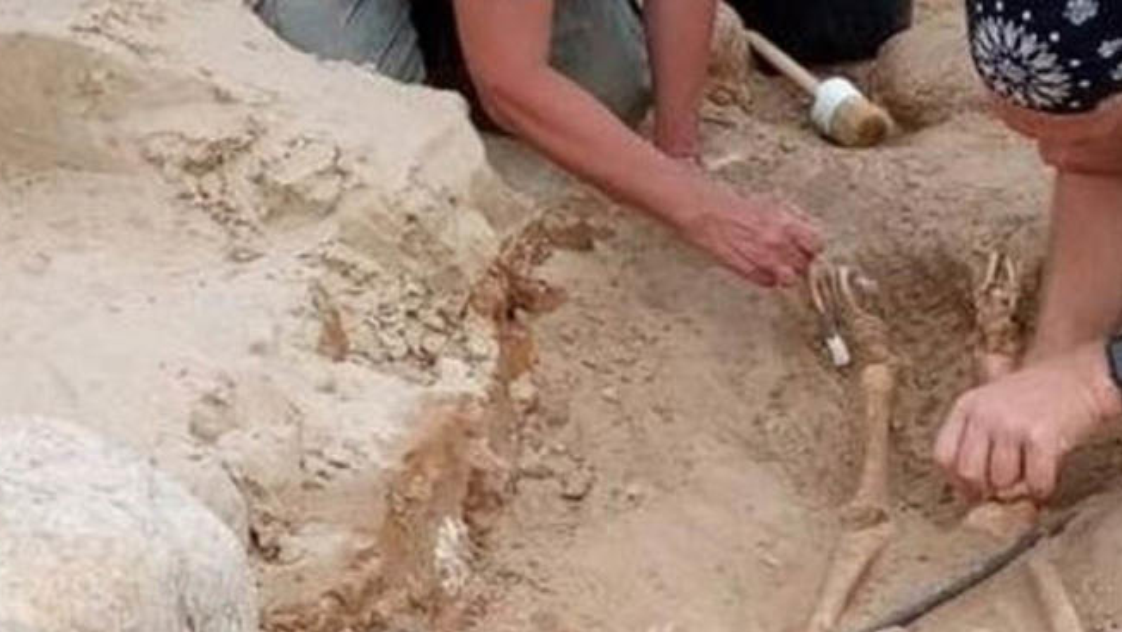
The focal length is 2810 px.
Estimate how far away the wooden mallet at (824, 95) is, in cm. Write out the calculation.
Edge pixels: (744, 30), (883, 141)
Actual size ≈ 32.5 cm
Size in the image = √((883 − 744)² + (141 − 30)²) = 178 px
Depth = focal length × actual size ÷ size in the image = 2810 × 32.5 ÷ 178 = 513.1 cm
